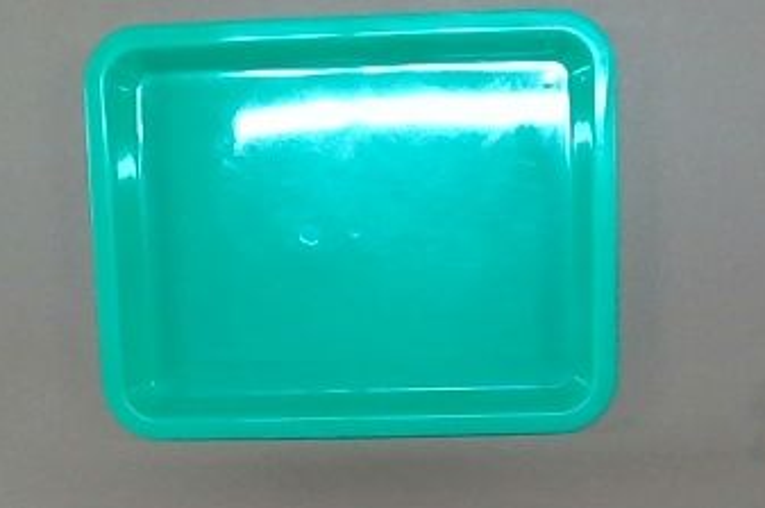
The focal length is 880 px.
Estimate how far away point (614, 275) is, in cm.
55.2
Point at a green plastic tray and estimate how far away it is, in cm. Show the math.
Pixel: (357, 212)
Opposite edges: (94, 234), (614, 219)
Apparent size = √((614 − 94)² + (234 − 219)²) = 520 px
Real size ≈ 32.6 cm
Distance from the camera = focal length × real size ÷ apparent size = 880 × 32.6 ÷ 520 = 55.2 cm
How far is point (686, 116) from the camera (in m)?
0.566
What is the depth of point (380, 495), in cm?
59.8
